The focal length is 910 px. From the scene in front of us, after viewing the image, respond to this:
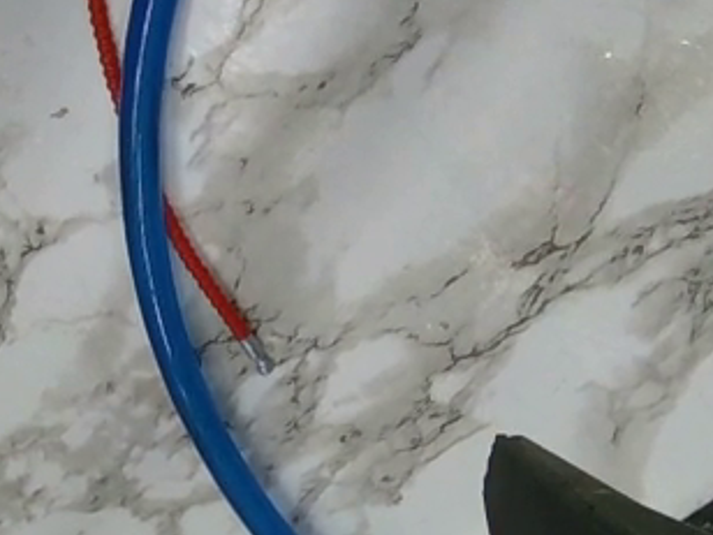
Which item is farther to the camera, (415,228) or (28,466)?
(28,466)

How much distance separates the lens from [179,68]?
0.265 m

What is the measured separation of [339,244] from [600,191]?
76mm

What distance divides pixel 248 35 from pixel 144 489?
173 mm

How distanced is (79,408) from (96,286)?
2.05 inches

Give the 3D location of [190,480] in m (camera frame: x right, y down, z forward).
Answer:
(-0.061, 0.079, 0.327)

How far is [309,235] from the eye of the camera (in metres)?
0.281

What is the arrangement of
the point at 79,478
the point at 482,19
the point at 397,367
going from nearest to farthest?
the point at 482,19 < the point at 397,367 < the point at 79,478

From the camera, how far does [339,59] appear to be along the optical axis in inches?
10.18

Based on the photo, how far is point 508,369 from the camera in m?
0.292

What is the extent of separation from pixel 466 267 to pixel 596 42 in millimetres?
72

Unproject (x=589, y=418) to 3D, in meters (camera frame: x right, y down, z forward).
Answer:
(0.073, 0.048, 0.296)

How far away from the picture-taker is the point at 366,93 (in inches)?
10.30

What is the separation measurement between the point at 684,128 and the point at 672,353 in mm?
69

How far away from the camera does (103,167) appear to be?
0.281m

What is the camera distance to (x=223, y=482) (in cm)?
30.6

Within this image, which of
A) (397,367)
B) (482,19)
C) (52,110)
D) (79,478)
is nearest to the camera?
(482,19)

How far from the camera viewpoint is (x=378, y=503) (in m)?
0.320

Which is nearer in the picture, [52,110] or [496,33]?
[496,33]

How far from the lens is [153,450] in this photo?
12.74 inches

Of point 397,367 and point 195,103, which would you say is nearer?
point 195,103

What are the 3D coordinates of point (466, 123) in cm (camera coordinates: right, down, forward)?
(3.0, -3.9, 26.2)

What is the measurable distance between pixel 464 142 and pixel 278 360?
0.094m
